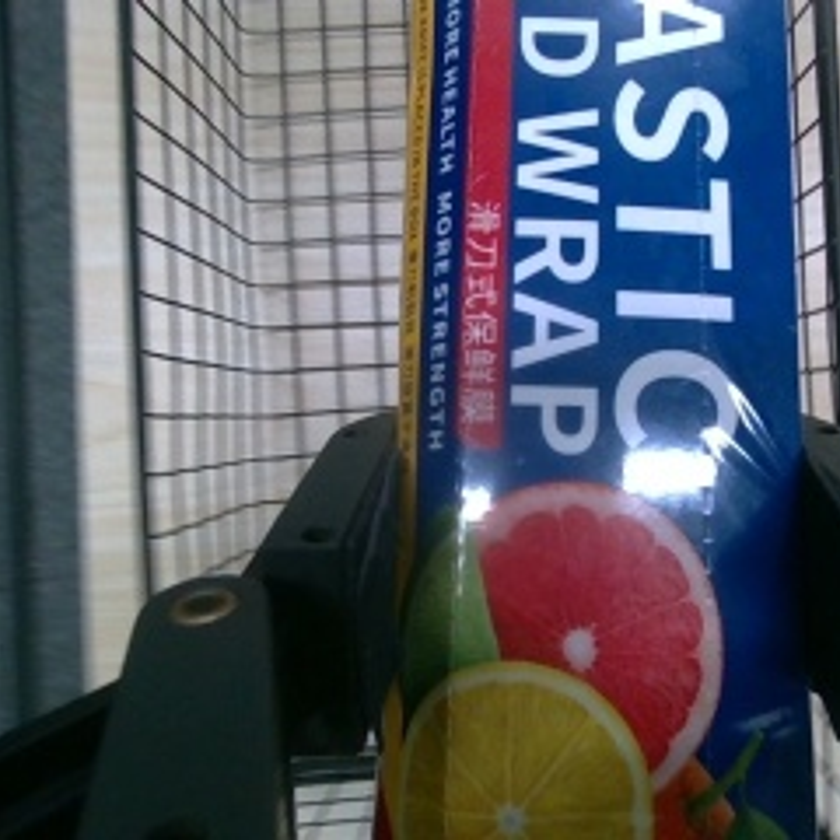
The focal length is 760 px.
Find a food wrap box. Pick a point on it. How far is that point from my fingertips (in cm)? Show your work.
Where the fingertips would meet: pixel (576, 470), depth ≈ 11.4 cm
Food wrap box: pixel (600, 701), depth ≈ 8.1 cm
Forward = object depth − fingertip depth = 8.1 − 11.4 = -3.3 cm
Right of the fingertips ≈ 0.0 cm
Down from the fingertips ≈ 2.3 cm
Total distance = √(forward² + right² + down²) = √((-3.3)² + 0.0² + 2.3²) = 4.0 cm
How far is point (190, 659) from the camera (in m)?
0.061
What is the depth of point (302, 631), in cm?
7.3
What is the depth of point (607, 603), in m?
0.083
